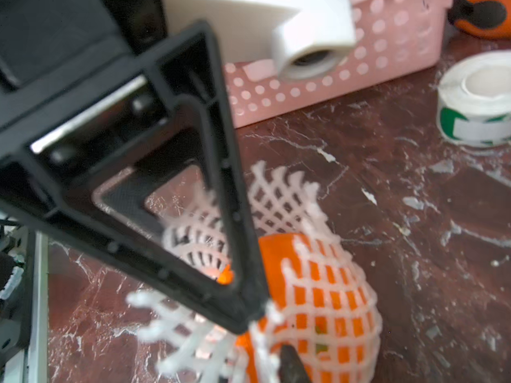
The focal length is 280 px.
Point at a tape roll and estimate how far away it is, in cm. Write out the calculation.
Position in the image: (493, 89)
Edges: (494, 51), (494, 145)
Size in the image = 145 - 51 = 94 px
Real size: about 5.9 cm
Distance from the camera = focal length * real size / size in the image = 280 * 5.9 / 94 = 17.6 cm
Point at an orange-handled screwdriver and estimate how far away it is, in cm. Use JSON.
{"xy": [493, 10], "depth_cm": 20.5}
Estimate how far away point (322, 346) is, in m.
0.113
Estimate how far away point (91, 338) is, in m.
0.244
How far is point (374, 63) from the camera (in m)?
0.233
